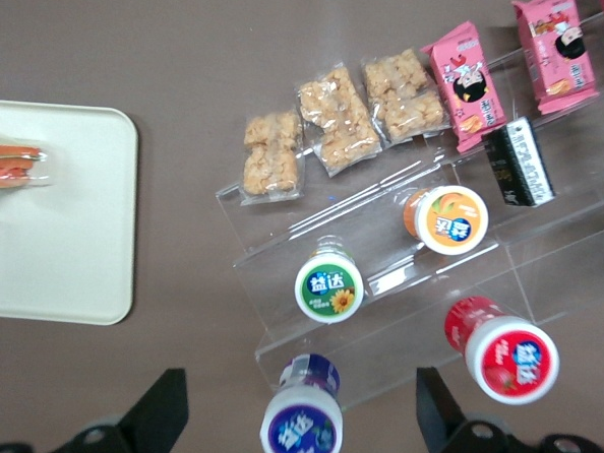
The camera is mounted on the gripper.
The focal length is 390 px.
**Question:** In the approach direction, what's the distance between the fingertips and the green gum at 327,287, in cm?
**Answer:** About 15.7 cm.

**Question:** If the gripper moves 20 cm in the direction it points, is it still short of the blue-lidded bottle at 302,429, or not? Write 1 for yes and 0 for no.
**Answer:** 0

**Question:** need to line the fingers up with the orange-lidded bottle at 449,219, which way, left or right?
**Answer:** Right.

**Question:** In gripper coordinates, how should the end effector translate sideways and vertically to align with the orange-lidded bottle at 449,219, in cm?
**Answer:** Right 10.2 cm; up 4.7 cm.

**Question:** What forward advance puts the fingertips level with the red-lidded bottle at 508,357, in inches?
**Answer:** About 3.6 in.

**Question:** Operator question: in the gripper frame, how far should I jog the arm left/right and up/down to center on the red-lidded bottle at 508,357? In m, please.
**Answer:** Right 0.124 m; down 0.035 m.

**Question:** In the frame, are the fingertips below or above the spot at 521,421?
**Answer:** Above.

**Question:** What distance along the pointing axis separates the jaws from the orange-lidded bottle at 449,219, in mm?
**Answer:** About 158 mm.

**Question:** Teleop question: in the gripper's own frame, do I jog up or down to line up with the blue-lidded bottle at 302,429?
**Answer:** Down.

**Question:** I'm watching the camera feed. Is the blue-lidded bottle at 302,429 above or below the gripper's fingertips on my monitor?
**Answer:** Below.

